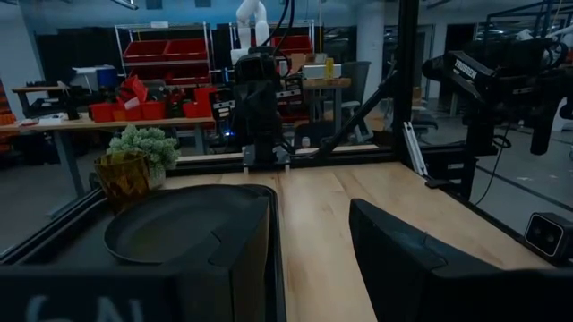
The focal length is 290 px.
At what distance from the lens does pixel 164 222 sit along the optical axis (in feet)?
1.710

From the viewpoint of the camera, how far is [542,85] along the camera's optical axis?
23.57 inches

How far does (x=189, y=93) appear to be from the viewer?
224.6cm

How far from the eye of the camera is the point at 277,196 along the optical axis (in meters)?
0.585

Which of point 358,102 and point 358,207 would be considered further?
point 358,102

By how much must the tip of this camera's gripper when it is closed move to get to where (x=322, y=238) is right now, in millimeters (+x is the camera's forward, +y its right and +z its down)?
(342, 43, 97)

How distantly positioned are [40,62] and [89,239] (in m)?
4.831

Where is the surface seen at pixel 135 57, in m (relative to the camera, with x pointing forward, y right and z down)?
(3.604, -1.920, -1.334)

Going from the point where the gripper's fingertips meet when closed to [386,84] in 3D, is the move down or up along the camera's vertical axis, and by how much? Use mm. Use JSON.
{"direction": "up", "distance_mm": 225}

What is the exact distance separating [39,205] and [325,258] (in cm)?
302.2

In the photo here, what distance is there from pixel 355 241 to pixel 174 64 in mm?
4022

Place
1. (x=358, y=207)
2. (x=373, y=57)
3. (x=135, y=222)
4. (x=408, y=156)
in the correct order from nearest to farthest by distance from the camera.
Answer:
(x=358, y=207)
(x=135, y=222)
(x=408, y=156)
(x=373, y=57)

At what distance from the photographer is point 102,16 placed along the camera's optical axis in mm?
3981

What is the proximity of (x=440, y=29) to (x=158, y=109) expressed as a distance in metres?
4.353

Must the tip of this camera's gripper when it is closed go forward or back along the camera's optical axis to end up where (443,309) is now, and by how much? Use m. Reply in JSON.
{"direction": "back", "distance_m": 0.054}

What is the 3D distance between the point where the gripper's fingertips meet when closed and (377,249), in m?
0.032

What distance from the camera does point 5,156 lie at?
3.483 m

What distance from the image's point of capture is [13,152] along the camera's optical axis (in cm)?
351.0

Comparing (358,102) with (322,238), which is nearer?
(322,238)

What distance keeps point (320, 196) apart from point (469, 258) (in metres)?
0.538

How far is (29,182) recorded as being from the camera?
3.030m

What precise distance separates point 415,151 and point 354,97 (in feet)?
5.703

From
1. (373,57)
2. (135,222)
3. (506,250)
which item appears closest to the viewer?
(506,250)

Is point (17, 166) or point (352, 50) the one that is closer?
point (17, 166)

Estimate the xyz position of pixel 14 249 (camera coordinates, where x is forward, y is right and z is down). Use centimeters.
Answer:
(41.4, -39.5, 12.4)

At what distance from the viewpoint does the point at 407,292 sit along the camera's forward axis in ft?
0.221

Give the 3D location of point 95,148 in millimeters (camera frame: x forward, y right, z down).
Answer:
(3530, -2377, -186)
